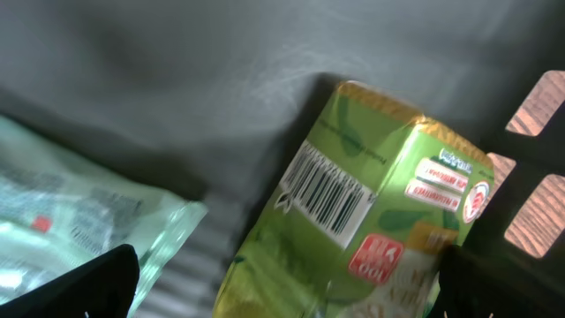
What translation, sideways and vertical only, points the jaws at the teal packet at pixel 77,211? Left by 7.2 centimeters, then up by 1.2 centimeters.
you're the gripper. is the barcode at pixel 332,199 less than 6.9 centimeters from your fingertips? Yes.
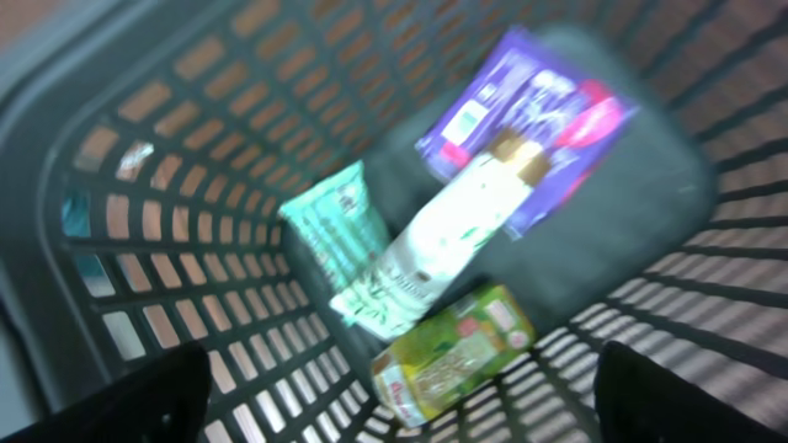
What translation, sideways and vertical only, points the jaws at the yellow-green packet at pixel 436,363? Right by 3.3 centimeters, then down by 16.8 centimeters.
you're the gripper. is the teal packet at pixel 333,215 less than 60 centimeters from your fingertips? Yes.
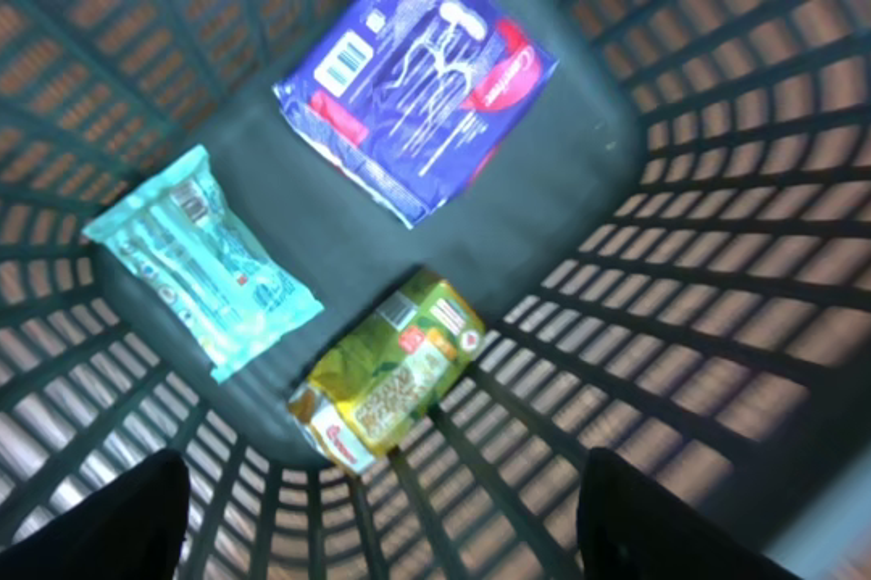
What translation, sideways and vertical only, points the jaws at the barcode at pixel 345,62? Left by 1.6 centimeters, then up by 5.8 centimeters.
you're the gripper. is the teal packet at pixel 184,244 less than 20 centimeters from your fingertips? No.
